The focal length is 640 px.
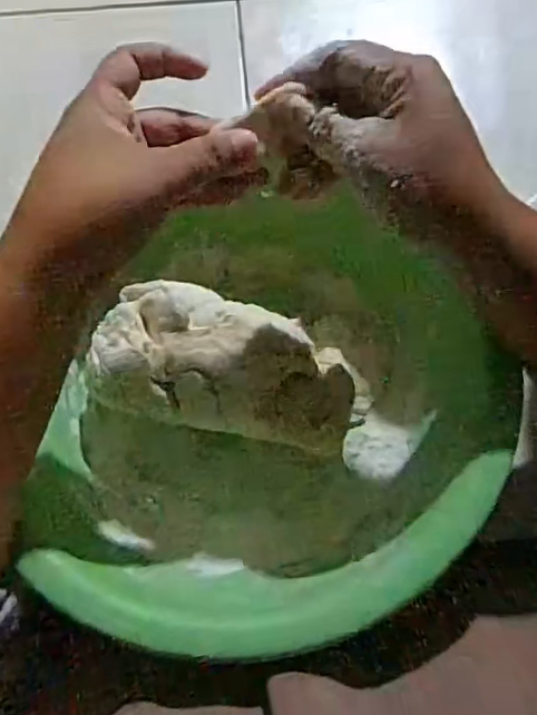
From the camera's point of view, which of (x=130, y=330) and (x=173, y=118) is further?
(x=130, y=330)

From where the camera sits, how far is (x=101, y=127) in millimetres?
288

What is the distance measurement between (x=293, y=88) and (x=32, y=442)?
21.0cm

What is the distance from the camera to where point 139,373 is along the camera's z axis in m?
0.384

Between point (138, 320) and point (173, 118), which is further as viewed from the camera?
point (138, 320)

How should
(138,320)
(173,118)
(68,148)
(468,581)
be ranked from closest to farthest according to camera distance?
(68,148), (173,118), (468,581), (138,320)

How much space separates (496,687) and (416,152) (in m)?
0.273

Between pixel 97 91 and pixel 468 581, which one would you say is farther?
pixel 468 581

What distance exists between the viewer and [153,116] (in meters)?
0.314

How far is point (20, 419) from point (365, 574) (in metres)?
0.185

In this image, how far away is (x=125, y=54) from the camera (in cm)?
30.5

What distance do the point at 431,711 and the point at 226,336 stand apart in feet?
0.748

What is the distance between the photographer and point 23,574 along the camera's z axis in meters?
0.300

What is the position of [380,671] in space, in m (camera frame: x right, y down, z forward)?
(0.061, 0.170, 0.351)

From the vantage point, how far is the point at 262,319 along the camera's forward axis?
0.383m

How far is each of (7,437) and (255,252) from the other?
0.761 feet

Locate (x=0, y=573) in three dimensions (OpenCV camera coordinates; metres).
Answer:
(-0.124, 0.099, 0.296)

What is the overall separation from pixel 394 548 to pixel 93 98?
0.263 metres

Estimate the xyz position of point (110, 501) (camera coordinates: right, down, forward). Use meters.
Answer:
(-0.098, 0.089, 0.396)

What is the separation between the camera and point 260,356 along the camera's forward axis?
373 mm

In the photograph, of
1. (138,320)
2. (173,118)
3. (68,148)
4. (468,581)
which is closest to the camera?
(68,148)

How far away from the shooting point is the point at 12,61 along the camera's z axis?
60.3cm

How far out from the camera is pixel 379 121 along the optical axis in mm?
287
